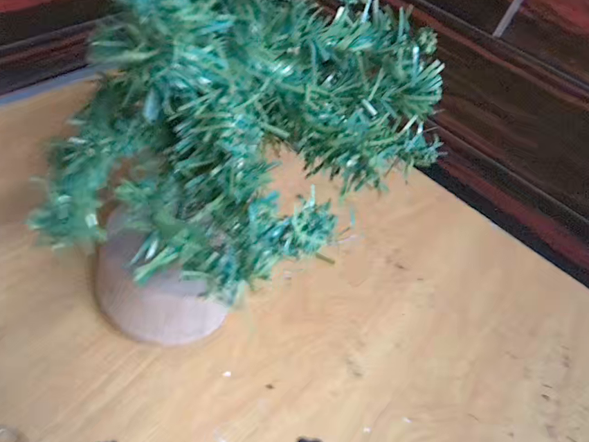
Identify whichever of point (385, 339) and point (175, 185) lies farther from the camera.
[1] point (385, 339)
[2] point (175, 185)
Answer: 1
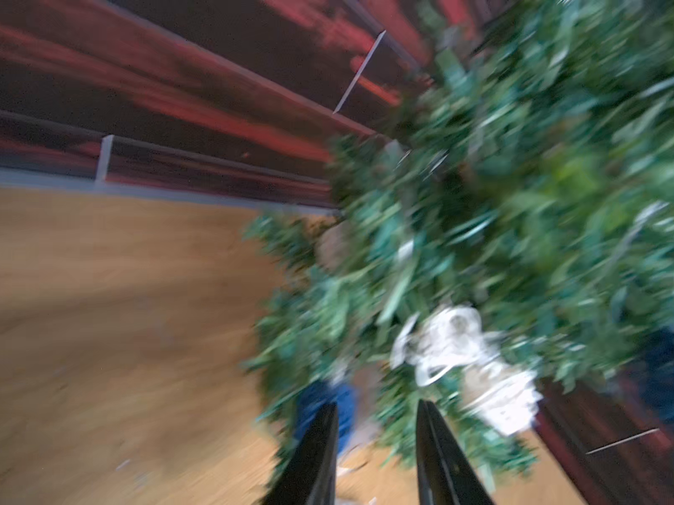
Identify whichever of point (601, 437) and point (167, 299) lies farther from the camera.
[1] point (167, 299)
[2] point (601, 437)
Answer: 2
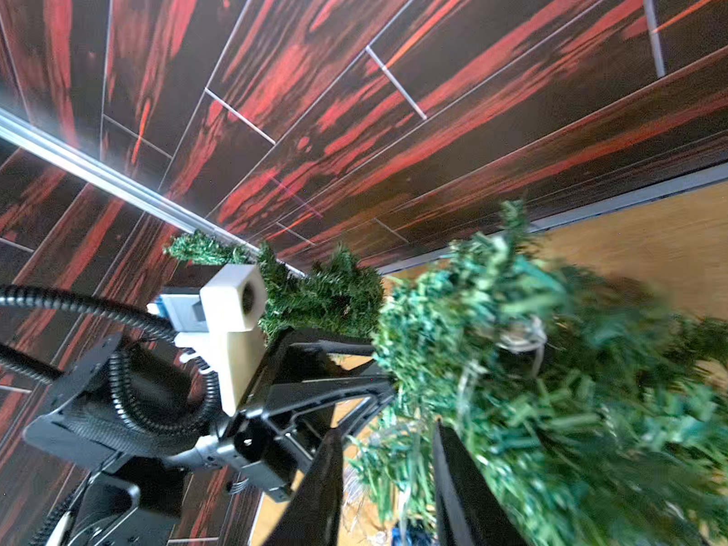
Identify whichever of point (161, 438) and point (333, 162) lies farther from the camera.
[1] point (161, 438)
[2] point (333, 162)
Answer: 2
